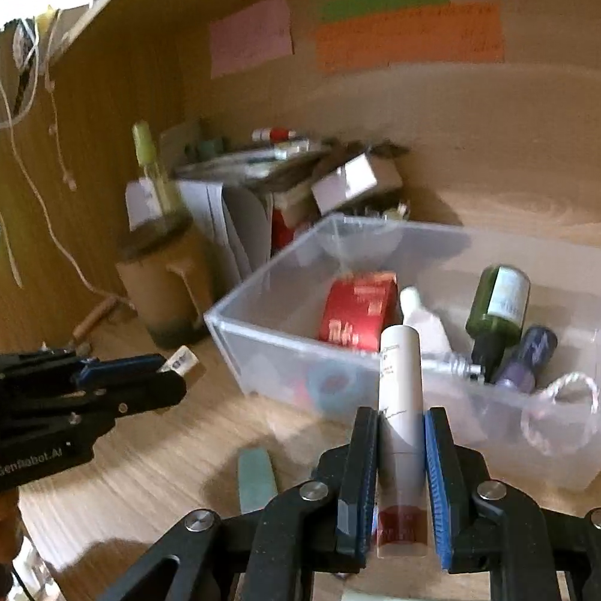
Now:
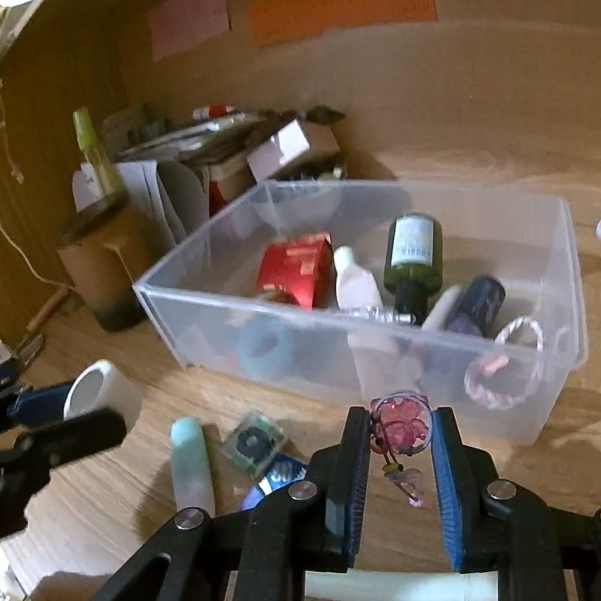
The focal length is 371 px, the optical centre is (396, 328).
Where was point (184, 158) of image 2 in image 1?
[250, 184]
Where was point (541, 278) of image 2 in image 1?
[595, 329]
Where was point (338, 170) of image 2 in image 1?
[403, 207]
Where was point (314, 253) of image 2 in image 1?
[382, 294]
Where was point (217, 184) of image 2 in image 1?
[280, 212]
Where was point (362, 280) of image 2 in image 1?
[430, 324]
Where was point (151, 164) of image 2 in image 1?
[216, 188]
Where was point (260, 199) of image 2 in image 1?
[326, 232]
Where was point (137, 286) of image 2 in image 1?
[208, 316]
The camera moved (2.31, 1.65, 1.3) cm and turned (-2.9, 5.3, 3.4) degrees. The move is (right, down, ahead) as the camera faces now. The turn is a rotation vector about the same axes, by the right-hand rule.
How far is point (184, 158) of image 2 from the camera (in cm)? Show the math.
In image 1: (250, 184)
Lens distortion: too large to triangulate
Depth ≈ 27.9 cm
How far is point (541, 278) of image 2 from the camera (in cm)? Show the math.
In image 1: (595, 329)
Lens distortion: too large to triangulate
Depth ≈ 28.3 cm
